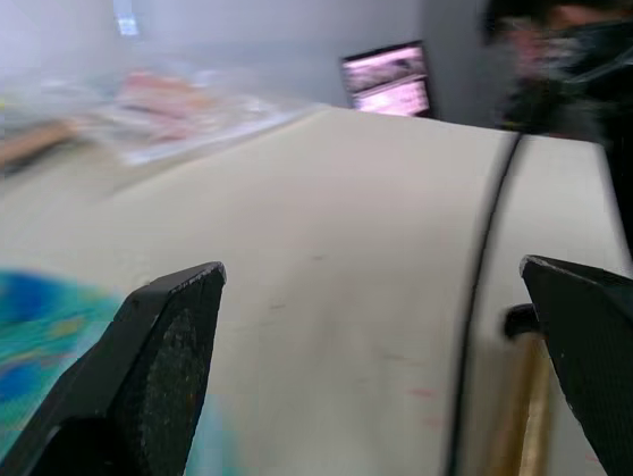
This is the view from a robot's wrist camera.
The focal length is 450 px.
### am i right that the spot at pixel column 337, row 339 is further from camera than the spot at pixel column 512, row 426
Yep

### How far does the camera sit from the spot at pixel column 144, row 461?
62 millimetres

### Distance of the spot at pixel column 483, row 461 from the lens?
214 millimetres

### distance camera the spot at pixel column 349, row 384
257 millimetres

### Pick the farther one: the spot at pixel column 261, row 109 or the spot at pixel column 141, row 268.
The spot at pixel column 261, row 109

